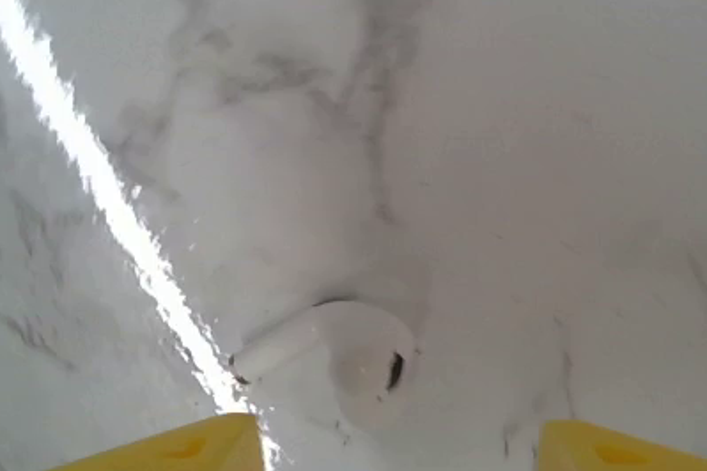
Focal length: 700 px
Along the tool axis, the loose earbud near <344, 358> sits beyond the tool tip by 1.3 in.
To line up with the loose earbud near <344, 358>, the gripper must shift left.
